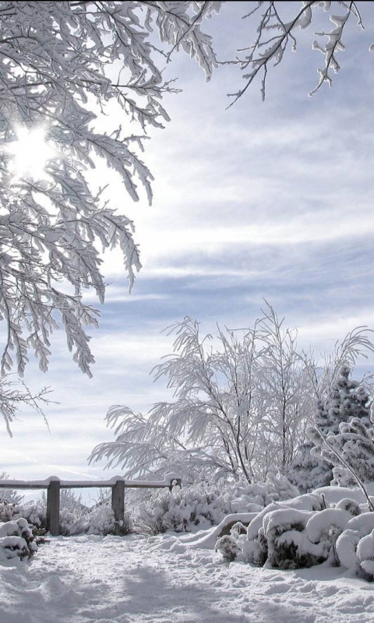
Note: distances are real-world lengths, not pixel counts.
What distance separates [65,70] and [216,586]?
482 cm

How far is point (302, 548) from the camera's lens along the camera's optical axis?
16.7ft

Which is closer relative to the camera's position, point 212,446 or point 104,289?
point 104,289

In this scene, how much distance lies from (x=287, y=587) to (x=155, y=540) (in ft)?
13.6

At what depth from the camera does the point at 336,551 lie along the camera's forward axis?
4.84 m

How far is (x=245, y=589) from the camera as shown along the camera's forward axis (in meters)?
4.44

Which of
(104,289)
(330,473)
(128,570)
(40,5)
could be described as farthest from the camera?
(330,473)

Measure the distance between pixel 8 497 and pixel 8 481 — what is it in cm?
1099

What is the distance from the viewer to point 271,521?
5371 millimetres

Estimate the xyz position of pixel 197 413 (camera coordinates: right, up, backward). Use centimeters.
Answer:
(30, -290, -1514)

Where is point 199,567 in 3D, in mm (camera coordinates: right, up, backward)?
(137, -2731, -5672)

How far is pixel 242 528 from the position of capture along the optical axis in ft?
21.5

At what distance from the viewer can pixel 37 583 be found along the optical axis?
4.95m

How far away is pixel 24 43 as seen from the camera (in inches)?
197

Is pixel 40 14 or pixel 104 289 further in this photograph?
pixel 104 289

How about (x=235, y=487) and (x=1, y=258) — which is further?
(x=235, y=487)

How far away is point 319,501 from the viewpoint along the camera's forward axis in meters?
6.29

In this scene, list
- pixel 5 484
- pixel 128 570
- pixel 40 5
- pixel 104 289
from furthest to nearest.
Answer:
1. pixel 5 484
2. pixel 104 289
3. pixel 128 570
4. pixel 40 5

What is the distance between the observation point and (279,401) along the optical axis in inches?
623

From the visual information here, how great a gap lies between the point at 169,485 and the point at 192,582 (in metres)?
7.20

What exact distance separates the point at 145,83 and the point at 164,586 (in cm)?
508

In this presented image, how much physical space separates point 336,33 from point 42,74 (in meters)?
2.81

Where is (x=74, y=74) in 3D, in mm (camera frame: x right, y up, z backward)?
(-1076, 2267, -5078)
